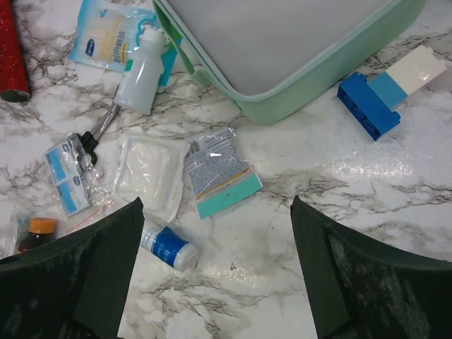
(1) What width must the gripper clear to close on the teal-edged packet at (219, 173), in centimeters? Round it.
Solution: 7 centimeters or so.
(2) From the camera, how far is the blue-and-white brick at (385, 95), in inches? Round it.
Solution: Roughly 10 inches from the viewpoint.
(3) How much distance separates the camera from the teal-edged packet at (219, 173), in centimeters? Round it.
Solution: Maybe 31 centimeters.
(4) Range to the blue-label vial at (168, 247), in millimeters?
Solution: About 308 millimeters.
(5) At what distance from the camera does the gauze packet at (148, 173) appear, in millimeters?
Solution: About 335 millimeters.
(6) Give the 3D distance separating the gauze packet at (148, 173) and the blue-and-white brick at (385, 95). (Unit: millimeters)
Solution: roughly 265 millimeters
